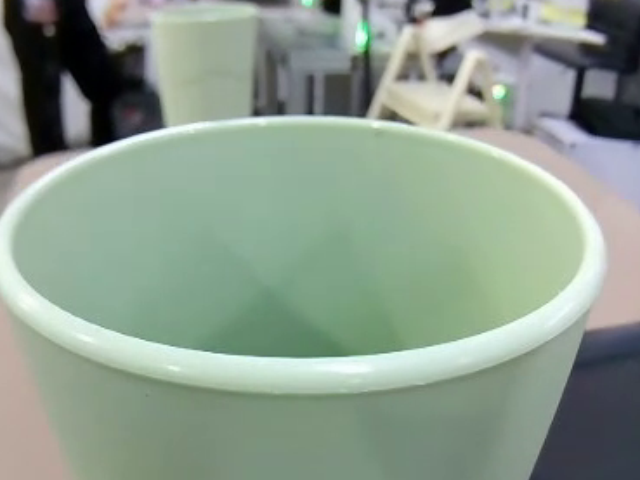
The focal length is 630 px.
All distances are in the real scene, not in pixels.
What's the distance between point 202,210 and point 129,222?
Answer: 1.5 centimeters
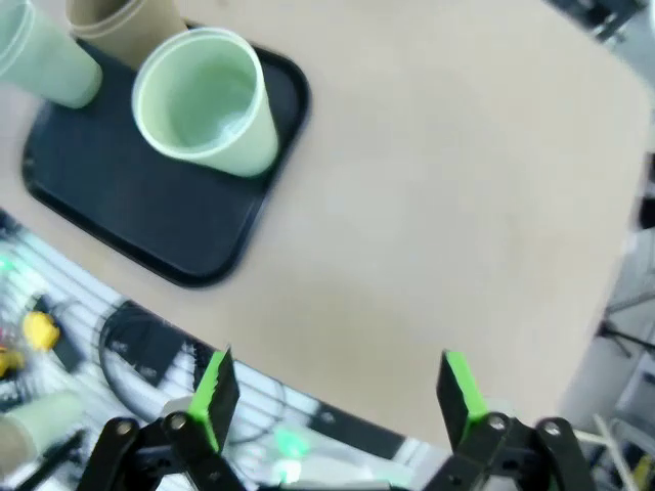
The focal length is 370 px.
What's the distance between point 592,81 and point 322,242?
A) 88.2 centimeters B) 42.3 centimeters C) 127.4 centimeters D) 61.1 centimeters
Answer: B
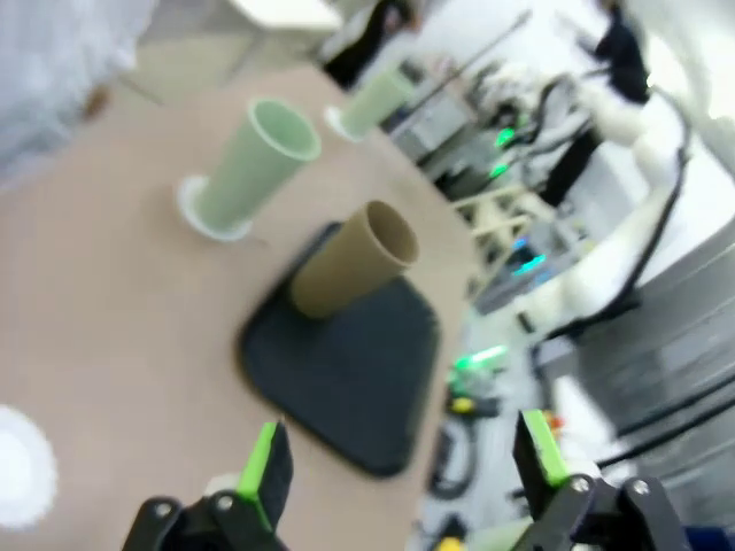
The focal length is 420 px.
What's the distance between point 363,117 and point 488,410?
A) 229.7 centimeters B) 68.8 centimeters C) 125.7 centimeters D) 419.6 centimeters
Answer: B
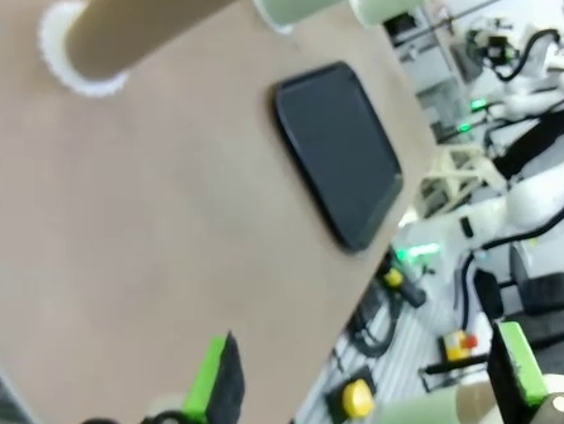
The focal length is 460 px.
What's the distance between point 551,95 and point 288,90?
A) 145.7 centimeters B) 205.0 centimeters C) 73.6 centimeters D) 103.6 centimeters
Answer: B
